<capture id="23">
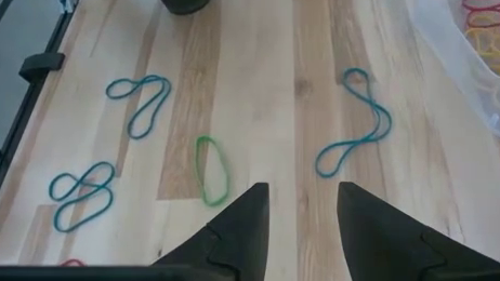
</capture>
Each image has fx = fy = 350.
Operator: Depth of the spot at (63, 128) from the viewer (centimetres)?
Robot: 41.3
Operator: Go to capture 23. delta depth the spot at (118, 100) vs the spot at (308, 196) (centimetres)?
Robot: 10.7
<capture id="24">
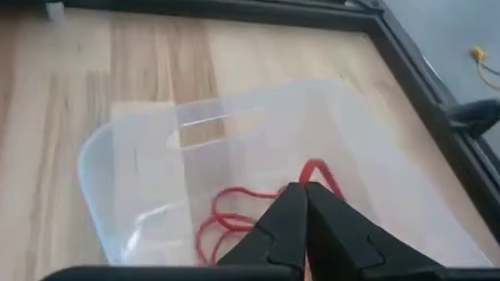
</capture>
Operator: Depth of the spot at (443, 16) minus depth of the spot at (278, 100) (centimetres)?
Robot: 218.1
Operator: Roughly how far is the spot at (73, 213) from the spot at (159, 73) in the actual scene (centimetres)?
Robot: 12.3
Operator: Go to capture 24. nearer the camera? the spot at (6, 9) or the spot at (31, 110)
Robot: spot at (31, 110)
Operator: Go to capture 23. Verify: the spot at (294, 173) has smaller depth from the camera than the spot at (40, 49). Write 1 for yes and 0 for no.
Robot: 1
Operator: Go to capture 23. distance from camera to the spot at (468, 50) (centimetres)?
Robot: 28.0
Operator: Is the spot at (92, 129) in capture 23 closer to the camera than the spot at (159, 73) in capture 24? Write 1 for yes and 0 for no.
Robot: 0
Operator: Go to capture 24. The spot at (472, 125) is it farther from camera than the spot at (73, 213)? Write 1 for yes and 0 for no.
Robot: 1
